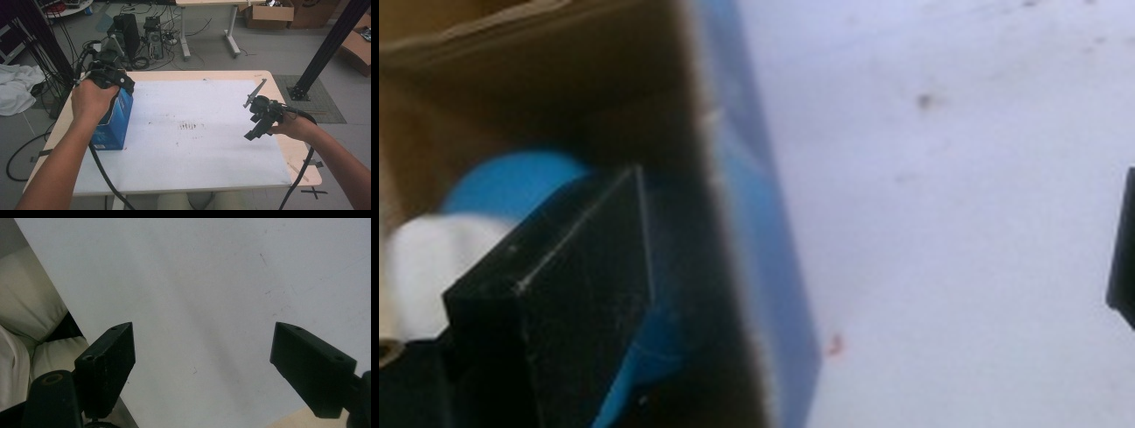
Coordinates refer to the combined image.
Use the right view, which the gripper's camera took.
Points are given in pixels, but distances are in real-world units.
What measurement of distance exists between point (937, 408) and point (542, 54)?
0.25 m

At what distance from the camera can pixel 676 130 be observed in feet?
1.11

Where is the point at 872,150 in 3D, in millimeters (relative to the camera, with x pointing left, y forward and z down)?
(-61, 330, -33)

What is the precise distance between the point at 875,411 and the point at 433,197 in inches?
9.08

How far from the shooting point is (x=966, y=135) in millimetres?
323

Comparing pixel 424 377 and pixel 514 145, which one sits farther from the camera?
pixel 514 145

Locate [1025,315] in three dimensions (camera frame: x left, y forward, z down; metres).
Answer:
(-0.139, 0.320, 0.052)

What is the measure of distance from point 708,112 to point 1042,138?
21.7 centimetres

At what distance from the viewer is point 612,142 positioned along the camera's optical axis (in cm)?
34.4

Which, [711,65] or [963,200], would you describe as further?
[963,200]

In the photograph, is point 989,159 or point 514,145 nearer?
point 514,145

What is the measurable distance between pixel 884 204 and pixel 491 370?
0.28m

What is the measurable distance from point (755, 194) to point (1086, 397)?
0.702 feet

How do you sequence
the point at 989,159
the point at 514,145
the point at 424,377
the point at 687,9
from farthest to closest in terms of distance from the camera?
the point at 989,159
the point at 514,145
the point at 687,9
the point at 424,377

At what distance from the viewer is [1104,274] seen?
314 mm

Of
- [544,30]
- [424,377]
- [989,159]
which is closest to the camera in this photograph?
[424,377]

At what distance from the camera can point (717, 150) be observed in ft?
0.57

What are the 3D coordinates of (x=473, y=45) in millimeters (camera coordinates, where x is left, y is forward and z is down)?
(84, 196, -51)

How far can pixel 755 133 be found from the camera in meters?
0.29

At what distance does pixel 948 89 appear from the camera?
324 mm

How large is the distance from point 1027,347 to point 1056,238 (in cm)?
5.8

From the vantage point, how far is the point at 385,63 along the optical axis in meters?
0.20

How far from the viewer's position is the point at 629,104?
0.34 metres
